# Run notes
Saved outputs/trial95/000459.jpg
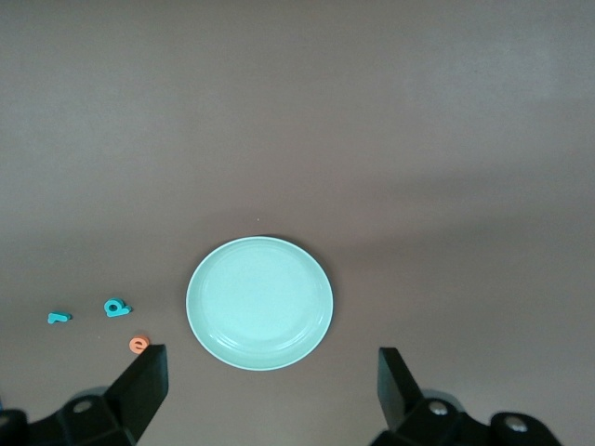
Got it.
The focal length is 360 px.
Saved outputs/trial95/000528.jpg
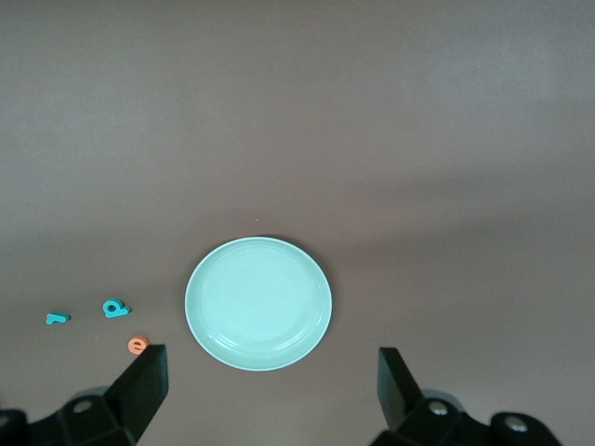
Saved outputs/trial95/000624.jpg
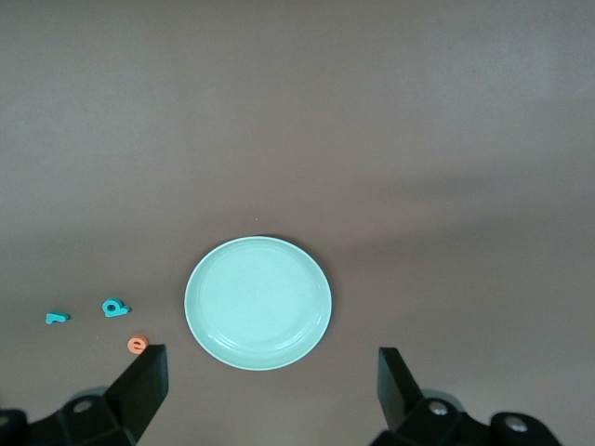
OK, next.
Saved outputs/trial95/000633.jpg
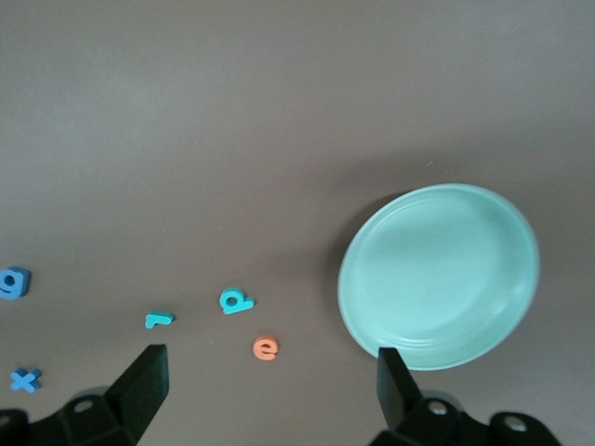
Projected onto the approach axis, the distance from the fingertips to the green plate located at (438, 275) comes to 21 cm.
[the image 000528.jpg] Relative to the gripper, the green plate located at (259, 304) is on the left.
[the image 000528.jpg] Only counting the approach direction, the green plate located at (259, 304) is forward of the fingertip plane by 34 cm.
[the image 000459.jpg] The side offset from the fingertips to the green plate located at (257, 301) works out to 5 cm left.
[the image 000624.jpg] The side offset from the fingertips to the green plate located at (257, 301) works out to 5 cm left.
